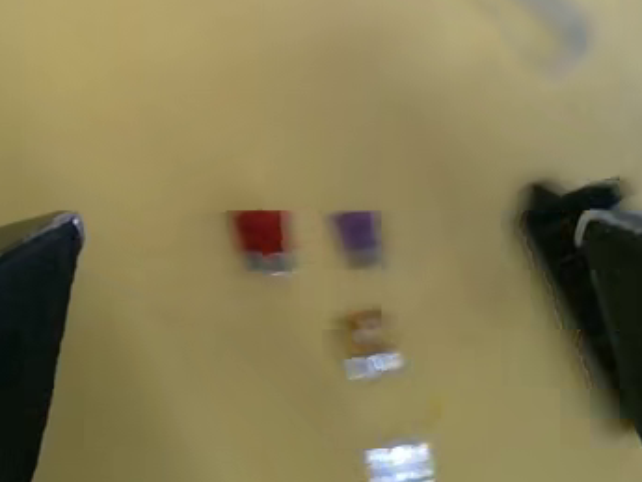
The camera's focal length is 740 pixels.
From the viewpoint of this photo, the surface at [30, 319] is 0.079 metres away.
Along the camera's viewing axis, the surface at [43, 259] is 0.084 metres out.
The surface at [216, 227] has a depth from the camera of 0.205 metres.
The camera depth at the surface at [406, 356] is 0.228 metres.
The camera depth at the surface at [283, 196] is 0.225 metres.
The direct distance between the surface at [283, 196] and the surface at [406, 356] works out to 0.061 metres.
